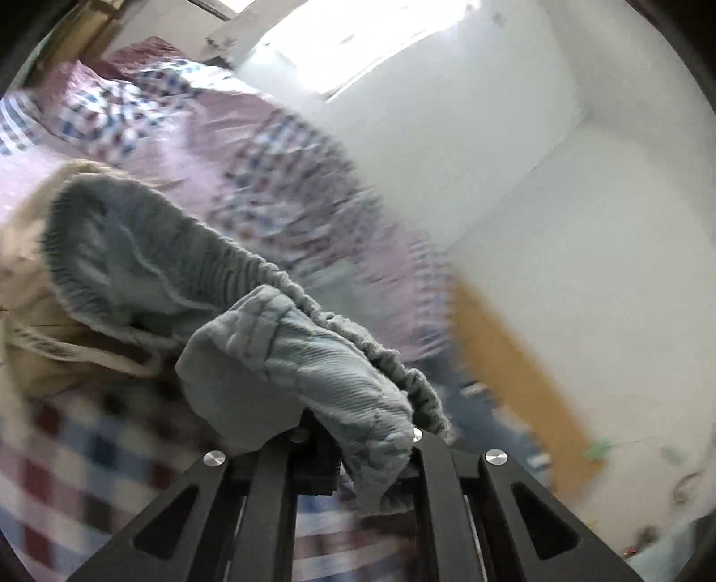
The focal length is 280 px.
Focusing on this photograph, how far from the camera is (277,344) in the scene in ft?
0.257

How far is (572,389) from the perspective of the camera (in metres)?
0.782

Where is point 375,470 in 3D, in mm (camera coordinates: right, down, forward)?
(6, 45, 68)

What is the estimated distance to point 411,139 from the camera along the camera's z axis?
3.265 ft

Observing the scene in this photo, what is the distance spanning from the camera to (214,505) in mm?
49

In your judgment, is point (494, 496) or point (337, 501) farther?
point (337, 501)

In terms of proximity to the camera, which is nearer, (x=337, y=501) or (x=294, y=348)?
(x=294, y=348)

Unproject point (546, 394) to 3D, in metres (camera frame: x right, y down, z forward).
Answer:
(0.751, 0.323, 0.838)

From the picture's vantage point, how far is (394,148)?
1.012 m

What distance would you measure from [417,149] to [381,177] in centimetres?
21.3

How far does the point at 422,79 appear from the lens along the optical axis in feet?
2.696

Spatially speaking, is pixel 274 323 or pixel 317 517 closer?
pixel 274 323

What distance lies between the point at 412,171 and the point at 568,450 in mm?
1320

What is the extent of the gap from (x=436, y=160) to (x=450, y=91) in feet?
1.164

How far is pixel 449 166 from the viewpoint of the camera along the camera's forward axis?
110.1cm

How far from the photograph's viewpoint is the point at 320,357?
0.075 m

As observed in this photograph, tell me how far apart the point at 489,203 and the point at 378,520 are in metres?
1.465
